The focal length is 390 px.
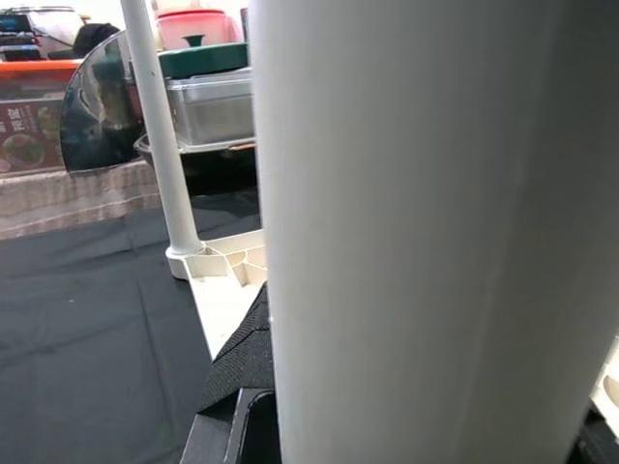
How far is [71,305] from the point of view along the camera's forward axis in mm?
474

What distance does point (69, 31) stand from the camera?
944 millimetres

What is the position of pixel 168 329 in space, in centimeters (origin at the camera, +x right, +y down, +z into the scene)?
(-15.0, 11.1, 43.1)

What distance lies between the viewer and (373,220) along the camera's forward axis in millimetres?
44

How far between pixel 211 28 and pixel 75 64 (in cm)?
33.4

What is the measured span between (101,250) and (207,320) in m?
0.287

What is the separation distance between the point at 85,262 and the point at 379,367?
0.607 m

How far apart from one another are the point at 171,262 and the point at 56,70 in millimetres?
718

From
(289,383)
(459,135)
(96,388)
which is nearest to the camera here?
(459,135)

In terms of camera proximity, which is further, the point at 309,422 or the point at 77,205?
the point at 77,205

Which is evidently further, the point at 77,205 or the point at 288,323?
the point at 77,205

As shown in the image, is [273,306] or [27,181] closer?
[273,306]

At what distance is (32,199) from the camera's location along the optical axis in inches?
38.12

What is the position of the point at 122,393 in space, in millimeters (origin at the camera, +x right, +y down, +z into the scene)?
(-166, 151, 355)

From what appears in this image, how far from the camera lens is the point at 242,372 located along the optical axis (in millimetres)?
70

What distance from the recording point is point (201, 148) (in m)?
0.782

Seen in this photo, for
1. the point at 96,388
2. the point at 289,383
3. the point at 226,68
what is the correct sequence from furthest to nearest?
1. the point at 226,68
2. the point at 96,388
3. the point at 289,383

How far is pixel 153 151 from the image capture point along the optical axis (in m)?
0.463

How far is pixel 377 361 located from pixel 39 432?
38.6cm

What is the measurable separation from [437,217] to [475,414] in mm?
30

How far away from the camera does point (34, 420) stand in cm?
33.5

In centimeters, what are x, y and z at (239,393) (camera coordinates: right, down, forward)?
(-1.1, 2.9, 6.8)

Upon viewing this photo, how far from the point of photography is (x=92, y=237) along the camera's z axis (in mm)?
632
